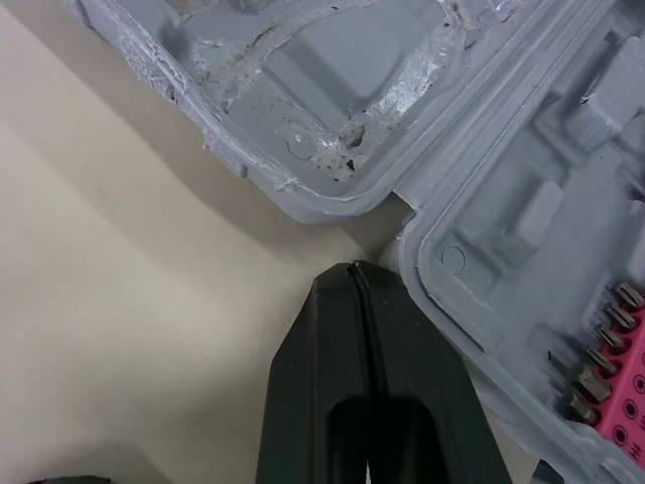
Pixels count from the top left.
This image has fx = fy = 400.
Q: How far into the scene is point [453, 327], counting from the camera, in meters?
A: 0.084 meters
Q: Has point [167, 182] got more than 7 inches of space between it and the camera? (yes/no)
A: no
